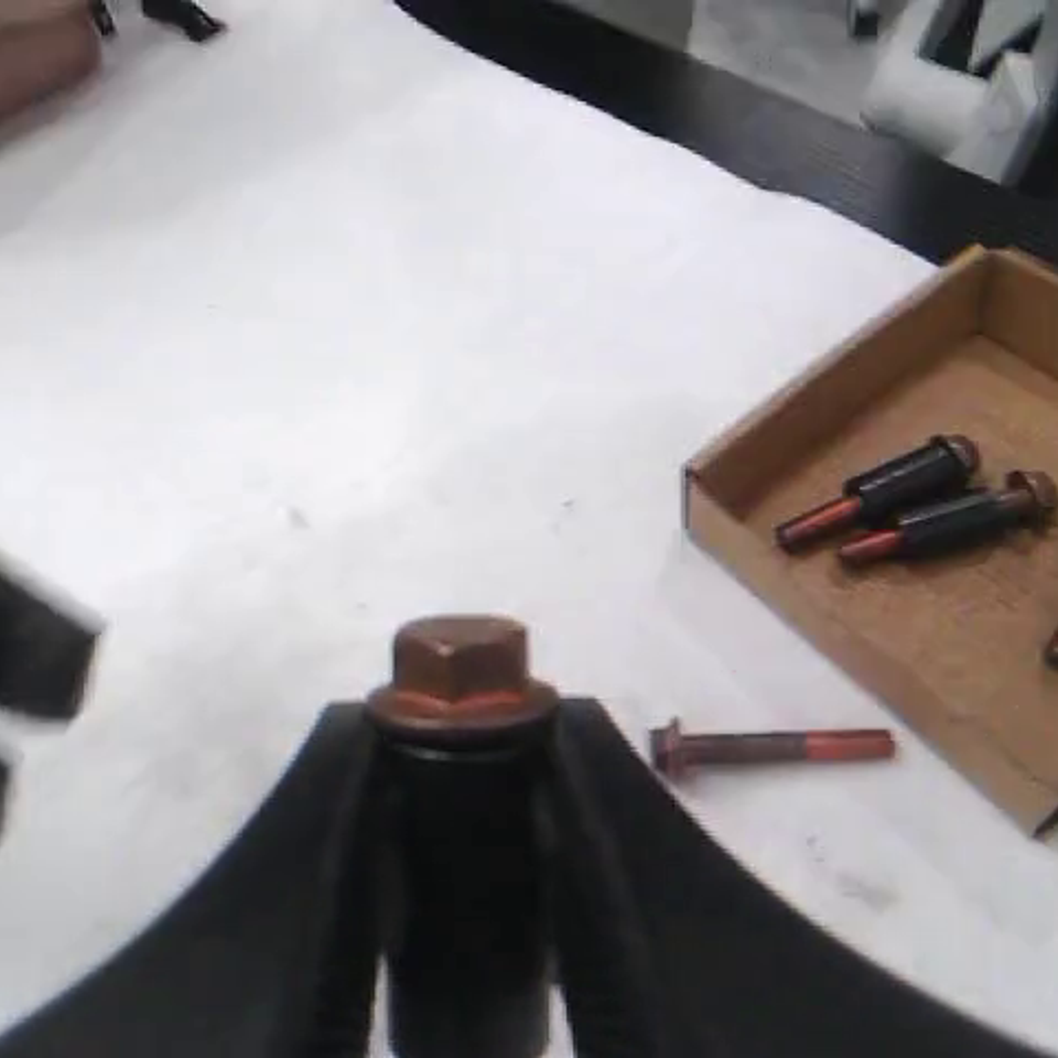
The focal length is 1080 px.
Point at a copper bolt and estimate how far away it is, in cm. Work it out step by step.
Location: (677, 750)
Edges: (651, 748), (893, 748)
Size in pixels = 893 - 651 = 242 px
Real size ≈ 7.4 cm
Distance from the camera = focal length × real size / size in pixels = 1080 × 7.4 / 242 = 33.0 cm
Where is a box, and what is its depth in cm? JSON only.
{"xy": [1006, 353], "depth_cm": 42.3}
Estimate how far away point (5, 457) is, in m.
0.47
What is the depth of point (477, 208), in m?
0.52
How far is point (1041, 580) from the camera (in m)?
0.36
